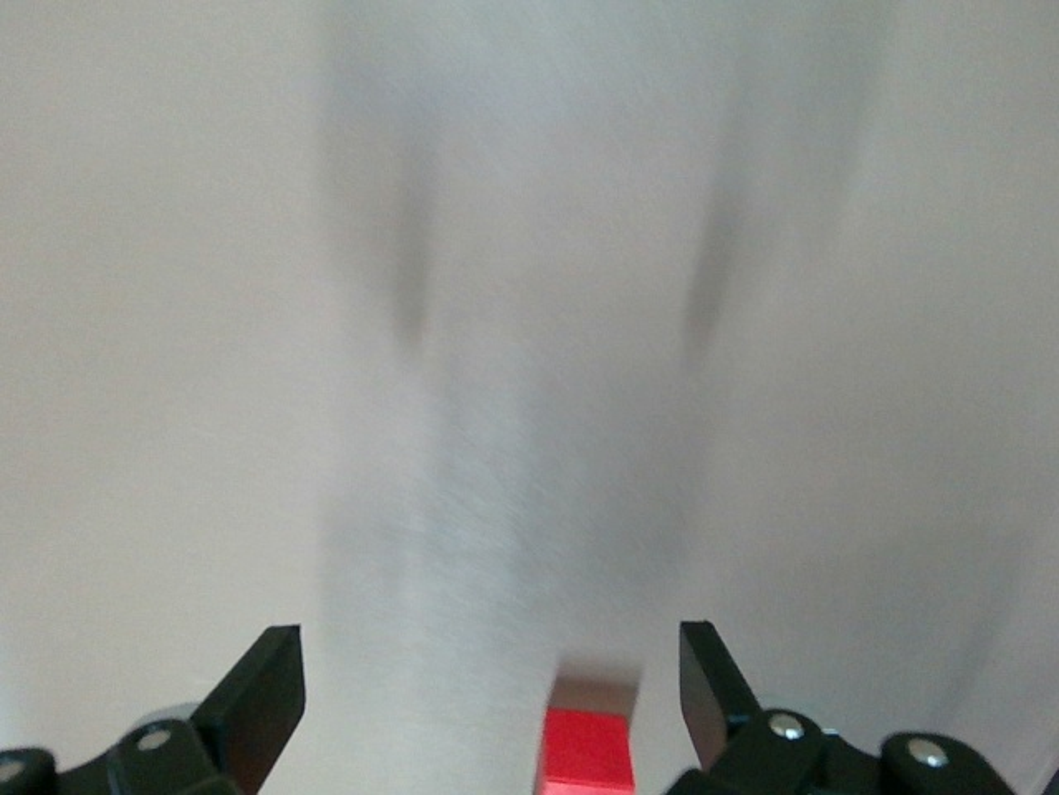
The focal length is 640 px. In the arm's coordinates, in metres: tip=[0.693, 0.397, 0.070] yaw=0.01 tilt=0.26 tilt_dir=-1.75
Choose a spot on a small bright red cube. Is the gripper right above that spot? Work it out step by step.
Small bright red cube: at (586, 761)
Going straight down, the gripper lands at: (512, 486)
Error right in the image ≈ 0.029 m
Error up in the image ≈ -0.111 m
Image right, in the arm's axes = (cos(yaw), sin(yaw)) = (cos(0.01), sin(0.01)) = (1.000, 0.010)
Image up, in the arm's axes = (-sin(yaw), cos(yaw)) = (-0.010, 1.000)
Move = error right × image right + error up × image up = 0.029 × (1.000, 0.010) + (-0.111) × (-0.010, 1.000) = (0.030, -0.111) m
Target = tip + move = (0.693, 0.397) + (0.030, -0.111) = (0.723, 0.286) m
Distance to move = √(0.030² + (-0.111)²) = 0.115 m
Lined up (within 0.02 m)? 0.115 ≥ 0.02, so no
